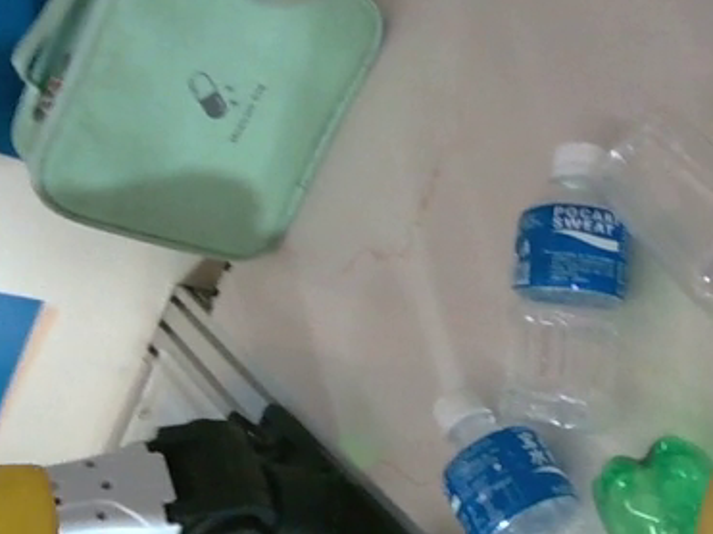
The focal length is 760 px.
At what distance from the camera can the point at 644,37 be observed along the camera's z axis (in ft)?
1.505

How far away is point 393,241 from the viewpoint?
580mm

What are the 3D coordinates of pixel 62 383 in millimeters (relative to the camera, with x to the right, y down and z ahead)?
(-291, 115, 756)

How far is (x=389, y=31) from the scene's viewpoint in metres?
0.637

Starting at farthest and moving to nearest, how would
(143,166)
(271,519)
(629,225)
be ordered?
(143,166)
(271,519)
(629,225)

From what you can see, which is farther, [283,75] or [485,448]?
[283,75]

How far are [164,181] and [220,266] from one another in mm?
186

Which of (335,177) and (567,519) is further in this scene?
(335,177)

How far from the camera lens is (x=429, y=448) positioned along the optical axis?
1.685ft

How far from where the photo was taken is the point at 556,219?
1.330 ft

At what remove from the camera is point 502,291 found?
0.497 metres

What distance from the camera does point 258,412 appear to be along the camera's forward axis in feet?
2.135

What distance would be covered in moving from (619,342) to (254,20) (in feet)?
1.139

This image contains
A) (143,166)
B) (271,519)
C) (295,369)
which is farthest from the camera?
(295,369)

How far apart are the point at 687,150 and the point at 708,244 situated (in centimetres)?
4.9

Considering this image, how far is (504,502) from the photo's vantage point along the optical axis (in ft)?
1.296

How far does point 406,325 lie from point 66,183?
0.266m

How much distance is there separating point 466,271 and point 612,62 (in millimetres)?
167

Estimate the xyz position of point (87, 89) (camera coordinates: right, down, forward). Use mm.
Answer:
(-187, -124, 521)

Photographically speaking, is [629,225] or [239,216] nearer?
[629,225]

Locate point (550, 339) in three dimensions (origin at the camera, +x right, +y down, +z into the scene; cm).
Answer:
(10.3, 3.8, 40.0)

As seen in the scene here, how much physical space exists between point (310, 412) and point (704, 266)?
342 mm

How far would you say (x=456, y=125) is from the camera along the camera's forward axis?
0.558m
